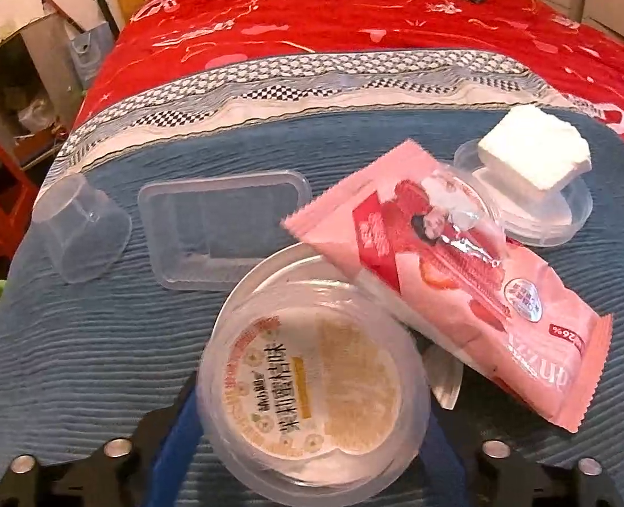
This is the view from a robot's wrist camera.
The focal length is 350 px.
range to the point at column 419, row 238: 113 mm
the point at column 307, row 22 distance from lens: 526 mm
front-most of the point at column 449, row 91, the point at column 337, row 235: the point at column 337, row 235
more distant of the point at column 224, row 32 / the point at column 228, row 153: the point at column 224, row 32
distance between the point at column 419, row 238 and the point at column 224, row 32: 656 mm
